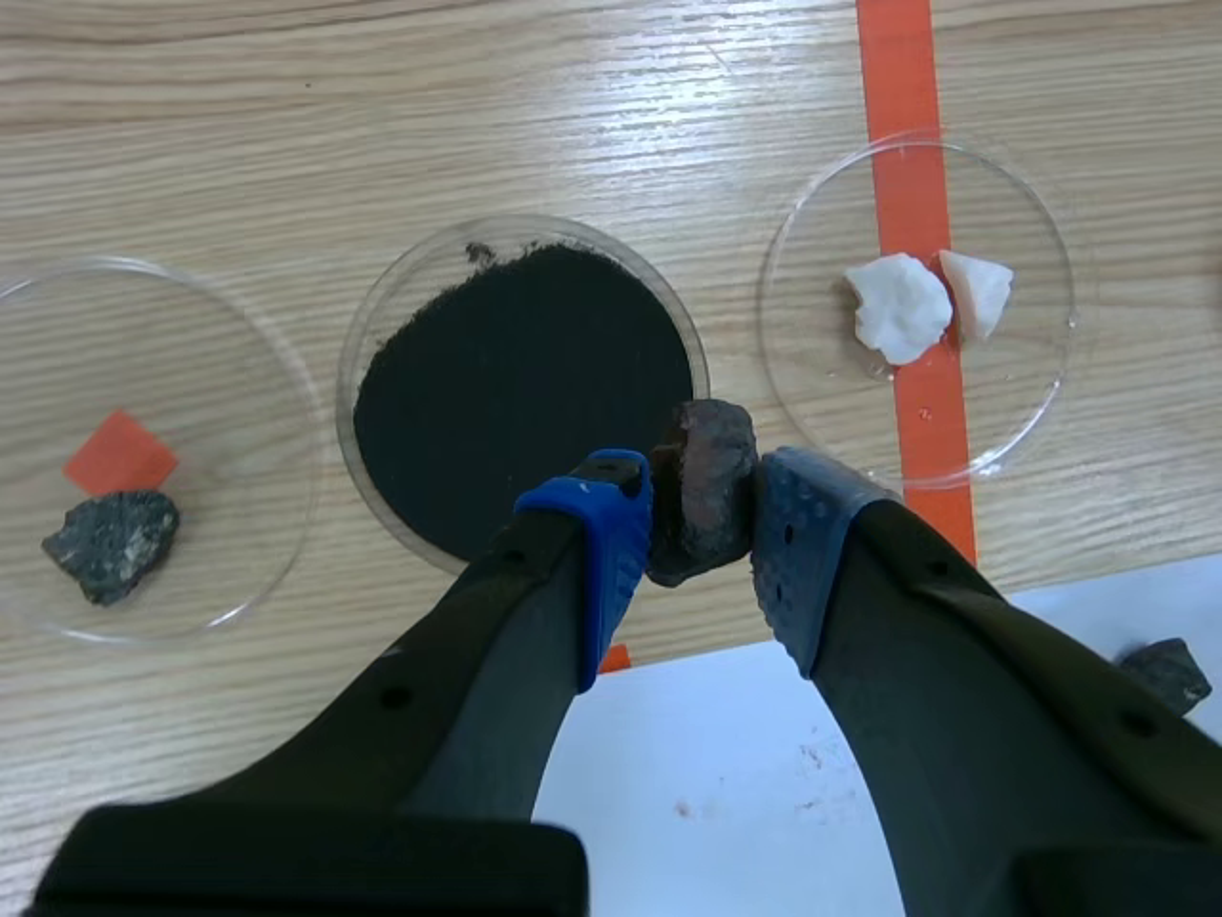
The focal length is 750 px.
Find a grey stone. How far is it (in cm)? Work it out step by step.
Position in the image: (117, 535)
Edge pixels: (82, 503), (147, 568)
Size in pixels = √((147 - 82)² + (568 - 503)²) = 92 px
Physical size ≈ 1.9 cm
Distance from the camera = focal length · physical size / size in pixels = 750 · 1.9 / 92 = 15.5 cm
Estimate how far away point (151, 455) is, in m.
0.179
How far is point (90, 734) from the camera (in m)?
0.184
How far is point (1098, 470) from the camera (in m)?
0.214
